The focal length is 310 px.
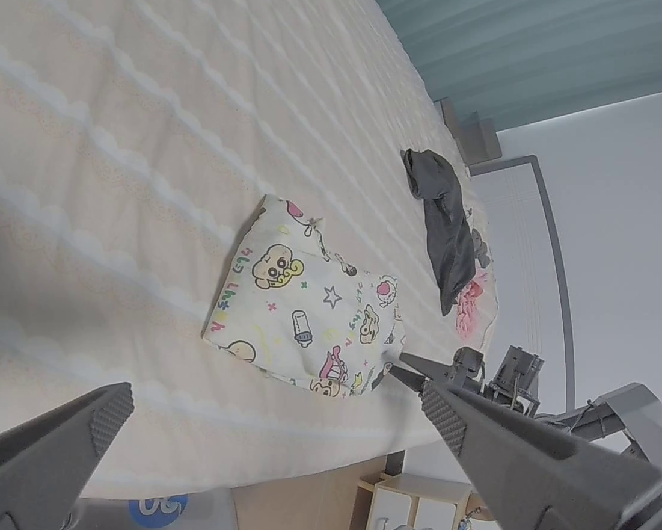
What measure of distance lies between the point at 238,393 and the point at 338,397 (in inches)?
7.13

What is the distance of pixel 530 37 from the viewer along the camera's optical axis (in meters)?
1.27

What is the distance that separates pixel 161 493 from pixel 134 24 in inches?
17.00

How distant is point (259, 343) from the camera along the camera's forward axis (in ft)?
0.86

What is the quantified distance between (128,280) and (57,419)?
167 millimetres

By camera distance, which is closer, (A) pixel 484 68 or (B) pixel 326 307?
(B) pixel 326 307

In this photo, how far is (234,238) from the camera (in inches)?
11.47

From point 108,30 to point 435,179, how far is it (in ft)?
2.68

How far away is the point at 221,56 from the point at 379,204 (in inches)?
16.06

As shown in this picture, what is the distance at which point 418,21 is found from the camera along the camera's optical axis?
1302mm

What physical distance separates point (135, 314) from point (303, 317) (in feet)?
0.50

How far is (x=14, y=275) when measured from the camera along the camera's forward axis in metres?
0.13

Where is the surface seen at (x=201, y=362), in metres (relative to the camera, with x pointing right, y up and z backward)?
(-0.108, -0.085, -0.245)

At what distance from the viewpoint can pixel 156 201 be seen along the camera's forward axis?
22.3 cm

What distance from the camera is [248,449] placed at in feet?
0.93

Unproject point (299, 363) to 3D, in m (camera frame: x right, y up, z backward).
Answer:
(-0.029, -0.097, -0.301)

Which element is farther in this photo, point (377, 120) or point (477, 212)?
point (477, 212)

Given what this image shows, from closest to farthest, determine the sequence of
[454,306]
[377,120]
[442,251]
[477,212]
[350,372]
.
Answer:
1. [350,372]
2. [377,120]
3. [442,251]
4. [454,306]
5. [477,212]

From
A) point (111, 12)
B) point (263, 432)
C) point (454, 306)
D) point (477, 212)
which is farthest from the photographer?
point (477, 212)

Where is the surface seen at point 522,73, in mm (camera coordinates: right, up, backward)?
(1165, 1066, -1497)

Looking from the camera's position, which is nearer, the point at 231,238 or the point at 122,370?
the point at 122,370

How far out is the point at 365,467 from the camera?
1377 millimetres

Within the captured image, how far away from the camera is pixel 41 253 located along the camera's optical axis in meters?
0.14
